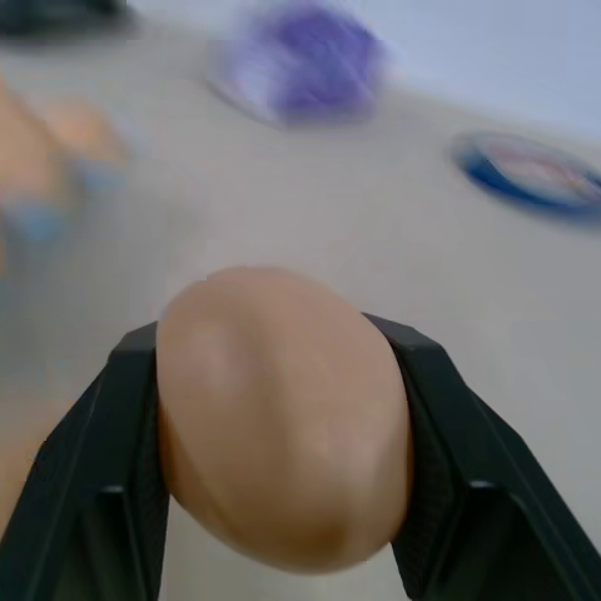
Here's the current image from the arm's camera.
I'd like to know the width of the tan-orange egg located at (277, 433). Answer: It measures about 3.4 centimetres.
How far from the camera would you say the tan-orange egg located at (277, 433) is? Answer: Close to 6.1 centimetres.
